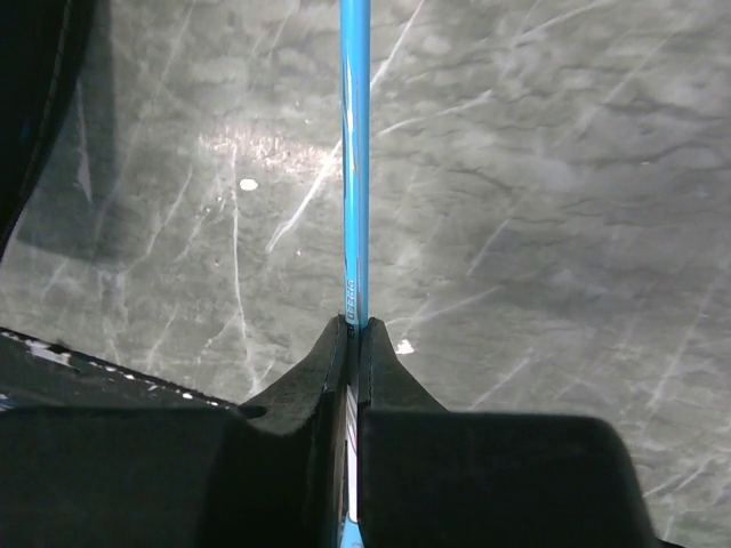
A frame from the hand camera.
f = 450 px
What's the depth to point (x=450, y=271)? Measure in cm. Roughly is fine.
20cm

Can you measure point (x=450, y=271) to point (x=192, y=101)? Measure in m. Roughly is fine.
0.13m

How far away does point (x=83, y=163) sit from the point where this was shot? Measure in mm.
216mm

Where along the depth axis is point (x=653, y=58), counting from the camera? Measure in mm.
151mm

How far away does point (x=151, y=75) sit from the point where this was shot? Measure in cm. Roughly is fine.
19cm

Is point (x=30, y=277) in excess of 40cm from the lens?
No

